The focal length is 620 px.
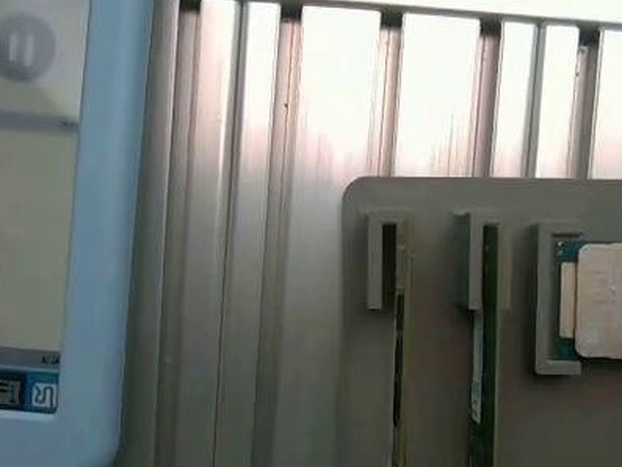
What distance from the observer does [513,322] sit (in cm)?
23.7

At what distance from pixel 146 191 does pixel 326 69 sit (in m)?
0.087

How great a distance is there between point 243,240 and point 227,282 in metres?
0.018

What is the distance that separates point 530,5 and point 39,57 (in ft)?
0.611

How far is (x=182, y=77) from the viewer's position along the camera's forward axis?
0.256 meters

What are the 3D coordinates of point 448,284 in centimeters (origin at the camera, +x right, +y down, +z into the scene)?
(5.4, 2.0, 23.9)

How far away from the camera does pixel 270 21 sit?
0.255 meters

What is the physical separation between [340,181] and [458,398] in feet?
0.324

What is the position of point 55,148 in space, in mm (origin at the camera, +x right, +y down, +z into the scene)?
(-88, -29, 223)

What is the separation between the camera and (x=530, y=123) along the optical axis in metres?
0.249

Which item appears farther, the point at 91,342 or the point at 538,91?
the point at 538,91

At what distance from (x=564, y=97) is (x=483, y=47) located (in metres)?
0.039

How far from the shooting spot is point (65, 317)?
8.48 inches

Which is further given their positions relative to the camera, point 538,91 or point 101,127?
point 538,91

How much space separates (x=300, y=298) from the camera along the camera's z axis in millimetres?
248

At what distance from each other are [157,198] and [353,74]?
9.3cm

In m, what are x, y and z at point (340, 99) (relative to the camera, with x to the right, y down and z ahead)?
(0.012, -0.053, 0.252)

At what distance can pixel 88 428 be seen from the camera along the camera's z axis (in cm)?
21.1

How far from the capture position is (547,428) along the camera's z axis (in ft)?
0.773

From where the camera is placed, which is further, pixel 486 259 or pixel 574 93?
pixel 574 93

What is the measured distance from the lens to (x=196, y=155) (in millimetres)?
254
